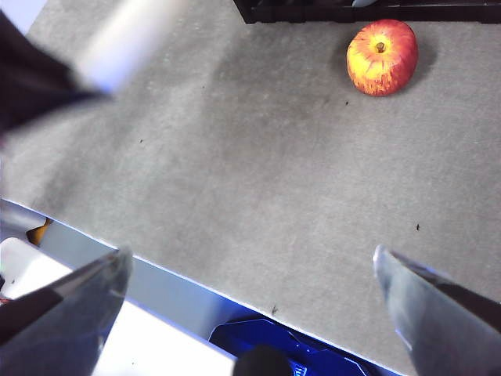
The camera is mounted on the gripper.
Query: Could you tell me the width of the apple at (x=382, y=56), in centimetres?
Result: 7 centimetres
